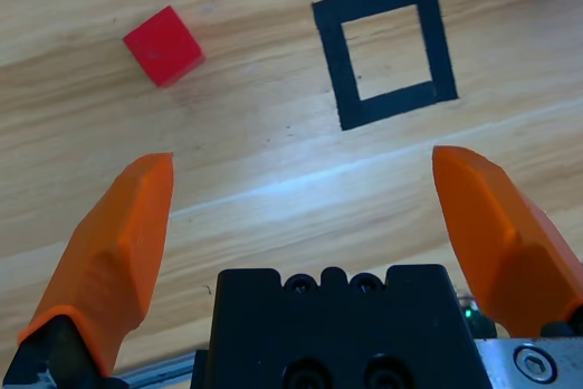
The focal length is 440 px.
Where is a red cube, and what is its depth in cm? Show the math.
Position in the image: (162, 44)
Edge pixels: (145, 21), (183, 75)
Size in pixels = √((183 - 145)² + (75 - 21)²) = 66 px
Real size ≈ 4.3 cm
Depth = focal length · real size / size in pixels = 440 · 4.3 / 66 = 28.7 cm
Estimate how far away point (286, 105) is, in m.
0.35
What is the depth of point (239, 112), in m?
0.34
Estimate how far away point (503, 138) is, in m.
0.37
